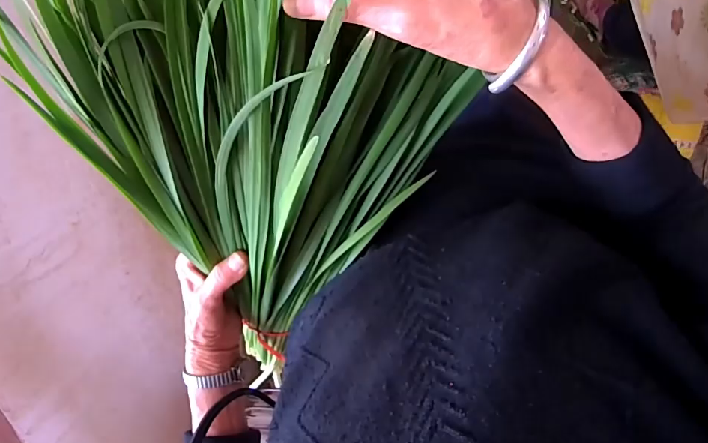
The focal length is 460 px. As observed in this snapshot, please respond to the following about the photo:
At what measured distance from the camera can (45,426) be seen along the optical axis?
2.150ft

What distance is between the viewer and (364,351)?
0.250 meters

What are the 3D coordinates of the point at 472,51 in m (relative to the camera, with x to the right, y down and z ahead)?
(0.055, -0.074, 0.192)

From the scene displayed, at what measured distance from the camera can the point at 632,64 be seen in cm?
97.2

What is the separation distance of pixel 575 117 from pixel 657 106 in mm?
852

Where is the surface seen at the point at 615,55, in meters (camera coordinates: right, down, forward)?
(0.722, -0.406, 1.037)

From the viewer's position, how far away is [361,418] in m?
0.206

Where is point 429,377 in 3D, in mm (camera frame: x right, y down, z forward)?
(36, 74, 206)

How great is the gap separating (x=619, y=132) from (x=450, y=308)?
13.8 centimetres

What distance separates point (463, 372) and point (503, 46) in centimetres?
14.5

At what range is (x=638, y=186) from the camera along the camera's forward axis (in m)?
0.248

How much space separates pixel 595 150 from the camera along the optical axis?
251 millimetres

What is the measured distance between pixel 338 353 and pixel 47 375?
759mm

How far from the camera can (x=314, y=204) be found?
330mm

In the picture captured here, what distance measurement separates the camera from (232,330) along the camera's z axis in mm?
417

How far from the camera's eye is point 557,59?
0.635 feet
